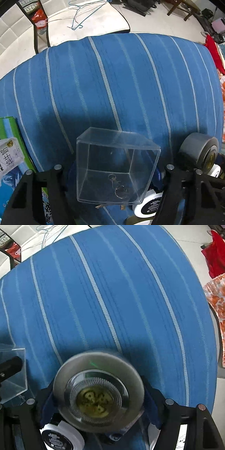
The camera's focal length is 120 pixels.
- How far from the camera would you say point (83, 374) is?
- 7.7 centimeters.
- How far from the camera would you say the grey round tin at (98, 366) is?
- 7.7 centimeters.
- How far from the camera would you say the black label at (61, 440) is?
- 10.3 centimeters.
- How far from the camera would you say point (169, 300) is?
- 11.7 centimeters.
- How far from the camera would you say point (112, 361) is?
- 7.9 centimeters.
- How far from the camera would you say point (29, 327) is?
- 12.4 centimeters.
